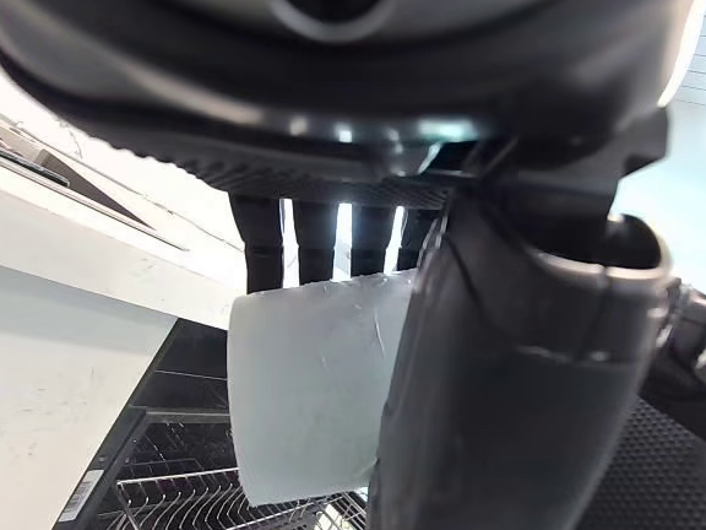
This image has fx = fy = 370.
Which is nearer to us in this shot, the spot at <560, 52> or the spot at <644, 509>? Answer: The spot at <560, 52>.
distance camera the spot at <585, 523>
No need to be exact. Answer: 13 cm.
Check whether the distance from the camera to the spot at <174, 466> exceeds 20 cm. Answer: Yep.
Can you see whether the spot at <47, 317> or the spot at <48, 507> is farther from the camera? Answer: The spot at <48, 507>.
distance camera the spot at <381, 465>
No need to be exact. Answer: 8 cm.
